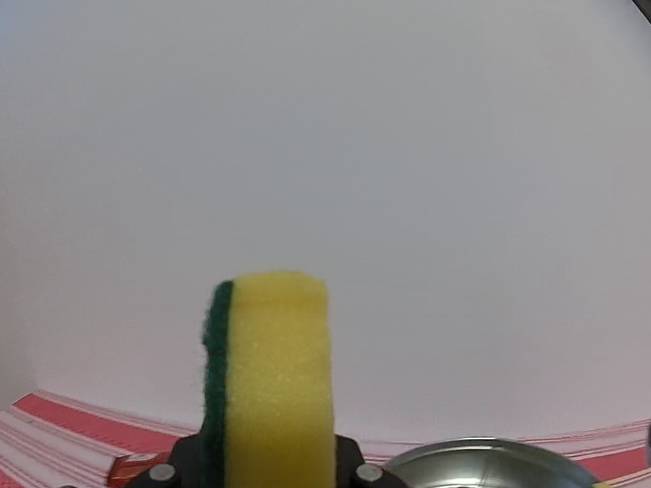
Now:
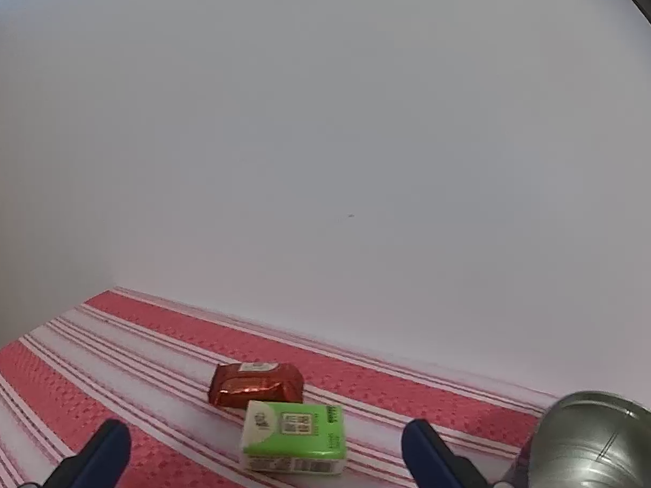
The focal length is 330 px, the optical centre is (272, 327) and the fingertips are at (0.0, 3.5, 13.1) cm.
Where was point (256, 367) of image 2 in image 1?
[140, 457]
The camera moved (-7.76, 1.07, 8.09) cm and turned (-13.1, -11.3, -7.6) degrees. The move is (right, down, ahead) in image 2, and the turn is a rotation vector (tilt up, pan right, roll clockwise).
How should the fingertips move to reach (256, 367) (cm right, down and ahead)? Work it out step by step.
Match in image 1: (140, 457)
Lens distortion: too large to triangulate
Estimated depth ≈ 30.8 cm
Right of the camera = (x − centre x) × depth ÷ focal length = (256 − 272) × 30.8 ÷ 330 = -1.5 cm
Down from the camera = (y − centre y) × depth ÷ focal length = (367 − 327) × 30.8 ÷ 330 = 3.7 cm
From the fingertips = (right, down, depth) − fingertips = (-1.5, 3.7, 30.8) − (0.0, 3.5, 13.1) = (-1.5, 0.2, 17.7) cm
Between the fingers? no
